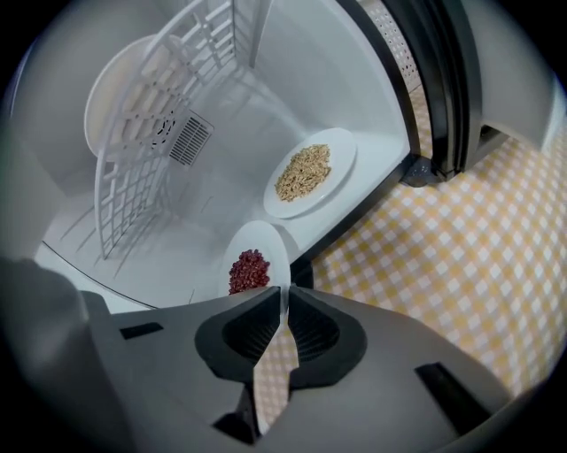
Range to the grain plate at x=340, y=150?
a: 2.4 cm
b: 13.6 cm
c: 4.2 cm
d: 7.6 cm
b: 13.6 cm

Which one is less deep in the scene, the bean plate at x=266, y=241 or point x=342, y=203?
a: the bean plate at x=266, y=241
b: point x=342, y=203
b: point x=342, y=203

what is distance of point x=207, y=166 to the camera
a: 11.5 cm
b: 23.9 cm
b: 23.9 cm

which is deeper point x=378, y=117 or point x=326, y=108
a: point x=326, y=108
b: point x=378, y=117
a: point x=326, y=108

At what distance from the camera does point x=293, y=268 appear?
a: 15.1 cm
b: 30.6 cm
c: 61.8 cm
a: 15.1 cm

